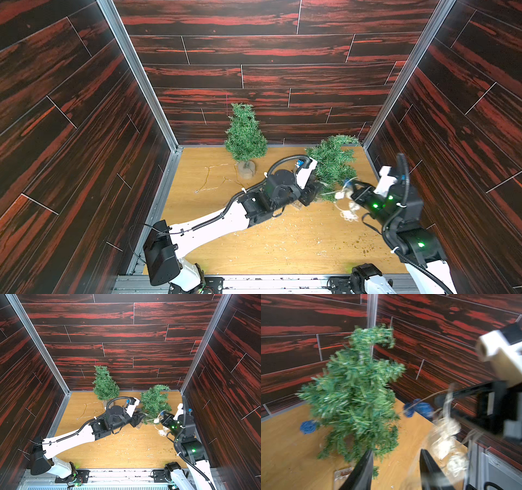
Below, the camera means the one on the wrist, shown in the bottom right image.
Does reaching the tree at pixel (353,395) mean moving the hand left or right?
left
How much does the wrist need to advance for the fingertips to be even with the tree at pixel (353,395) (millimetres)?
132 millimetres
